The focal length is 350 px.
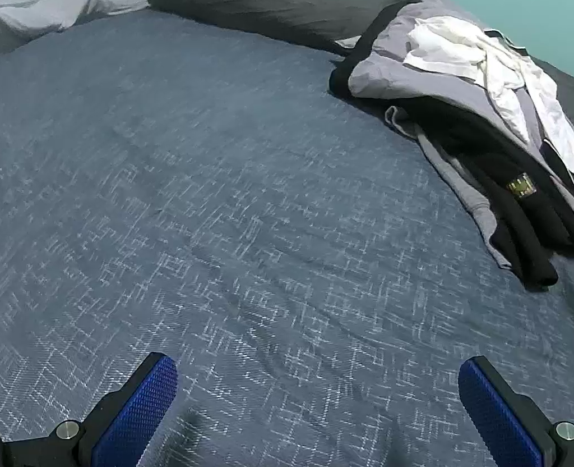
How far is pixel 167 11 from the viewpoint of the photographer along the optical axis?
0.718 m

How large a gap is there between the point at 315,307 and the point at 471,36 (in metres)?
0.521

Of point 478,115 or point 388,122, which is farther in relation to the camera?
point 388,122

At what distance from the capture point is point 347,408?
176mm

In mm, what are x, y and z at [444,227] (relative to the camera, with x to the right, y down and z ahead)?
(158, -7, 322)

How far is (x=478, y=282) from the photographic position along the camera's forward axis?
0.907 ft

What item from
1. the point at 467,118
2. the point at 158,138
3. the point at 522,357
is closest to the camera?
the point at 522,357

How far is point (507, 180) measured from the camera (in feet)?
1.160

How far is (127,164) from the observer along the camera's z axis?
0.946 ft

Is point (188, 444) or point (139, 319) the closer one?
point (188, 444)

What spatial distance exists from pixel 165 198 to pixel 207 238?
0.056 metres

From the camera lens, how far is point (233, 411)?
16.3 centimetres

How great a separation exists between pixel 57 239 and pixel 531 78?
66.6 cm

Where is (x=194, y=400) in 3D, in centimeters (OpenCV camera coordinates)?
(-5.0, 8.7, 16.2)

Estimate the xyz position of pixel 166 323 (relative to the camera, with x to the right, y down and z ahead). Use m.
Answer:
(-0.072, 0.052, 0.191)

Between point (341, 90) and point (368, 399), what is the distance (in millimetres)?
451

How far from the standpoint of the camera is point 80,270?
7.89 inches

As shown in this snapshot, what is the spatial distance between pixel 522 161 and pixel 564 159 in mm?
148

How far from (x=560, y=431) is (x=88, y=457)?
4.40 inches

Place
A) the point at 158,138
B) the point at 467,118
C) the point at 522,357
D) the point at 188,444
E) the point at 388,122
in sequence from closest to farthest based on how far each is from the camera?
the point at 188,444 < the point at 522,357 < the point at 158,138 < the point at 467,118 < the point at 388,122

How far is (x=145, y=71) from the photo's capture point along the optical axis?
1.470 ft

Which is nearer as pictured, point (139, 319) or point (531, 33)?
point (139, 319)

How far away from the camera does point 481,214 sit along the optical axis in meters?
0.341
